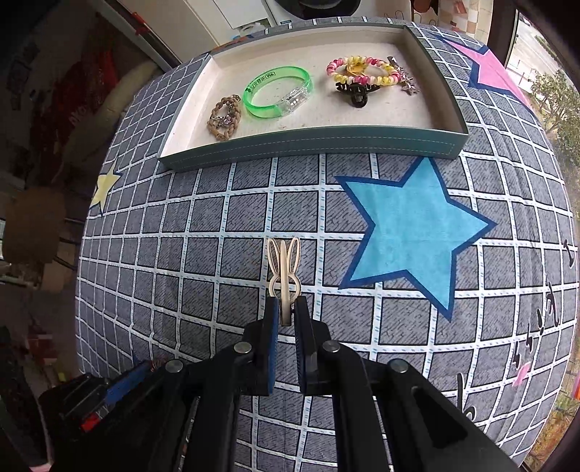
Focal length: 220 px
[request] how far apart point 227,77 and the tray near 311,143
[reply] Somewhere around 21.0 centimeters.
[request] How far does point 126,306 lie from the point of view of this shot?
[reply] 22.1 centimeters.
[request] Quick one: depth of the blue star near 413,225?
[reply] About 14.2 centimeters from the camera.
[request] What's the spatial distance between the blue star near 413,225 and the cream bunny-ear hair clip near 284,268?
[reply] The distance is about 9.9 centimeters.
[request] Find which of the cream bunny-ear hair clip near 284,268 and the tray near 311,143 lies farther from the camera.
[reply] The more distant is the tray.
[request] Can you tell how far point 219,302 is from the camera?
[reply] Depth: 17.9 centimeters.
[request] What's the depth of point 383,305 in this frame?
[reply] I'd say 13.9 centimeters.
